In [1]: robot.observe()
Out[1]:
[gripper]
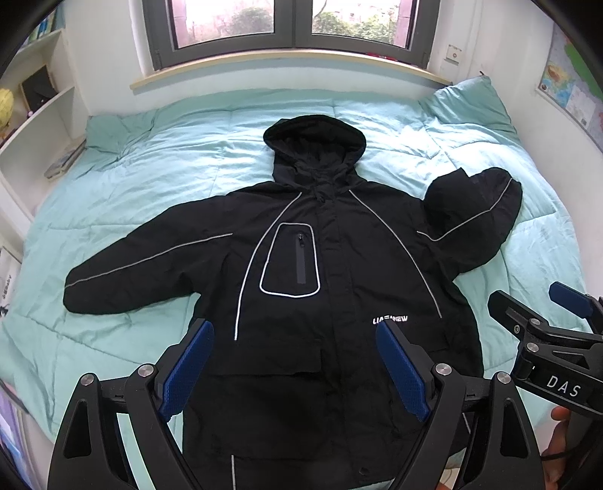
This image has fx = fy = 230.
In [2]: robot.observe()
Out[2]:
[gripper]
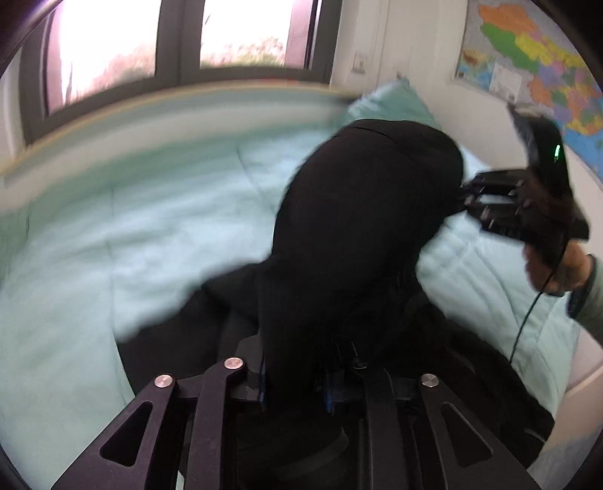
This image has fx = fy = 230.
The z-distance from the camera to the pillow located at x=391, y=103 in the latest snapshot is 62.3 cm.
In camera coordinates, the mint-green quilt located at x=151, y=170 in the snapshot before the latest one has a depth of 59.5 cm.
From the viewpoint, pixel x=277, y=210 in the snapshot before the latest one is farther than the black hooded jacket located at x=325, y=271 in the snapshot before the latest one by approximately 7.1 cm.
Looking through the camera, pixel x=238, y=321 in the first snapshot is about 37.6 cm away.
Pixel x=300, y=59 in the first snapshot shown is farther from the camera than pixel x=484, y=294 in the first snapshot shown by 23.5 cm.
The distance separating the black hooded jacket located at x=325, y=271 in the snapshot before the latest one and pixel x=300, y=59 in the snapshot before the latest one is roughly 79.4 cm.
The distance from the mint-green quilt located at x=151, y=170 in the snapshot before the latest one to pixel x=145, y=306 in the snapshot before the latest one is 45.1 cm.
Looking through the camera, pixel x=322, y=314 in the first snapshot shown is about 39.0 cm away.
